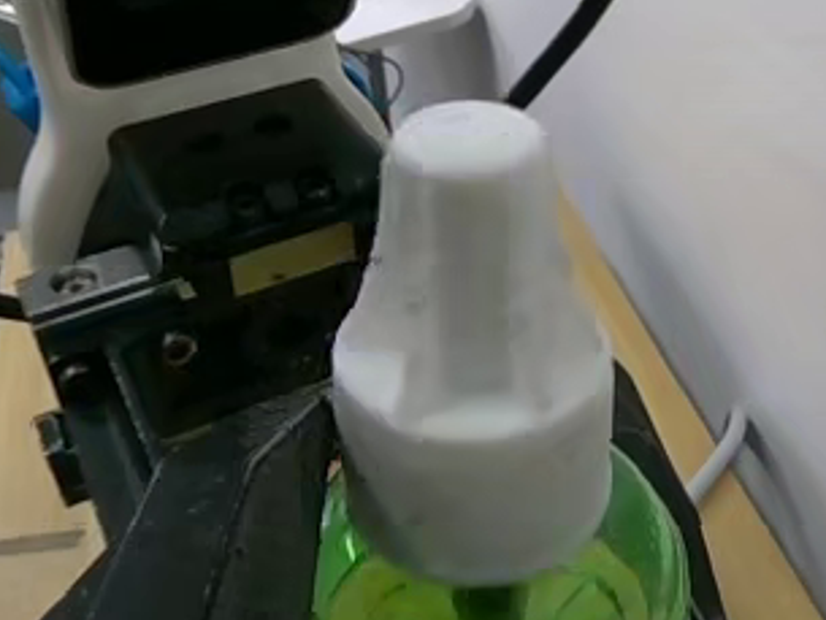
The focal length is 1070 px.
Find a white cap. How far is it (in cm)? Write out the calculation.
Pixel: (469, 337)
Endpoints: (472, 101), (472, 586)
Span in pixels = 586 - 101 = 485 px
Physical span ~ 4.5 cm
Depth = focal length * physical span / span in pixels = 1070 * 4.5 / 485 = 9.9 cm
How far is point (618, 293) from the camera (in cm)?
51.9
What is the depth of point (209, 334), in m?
0.159
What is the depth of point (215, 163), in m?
0.157
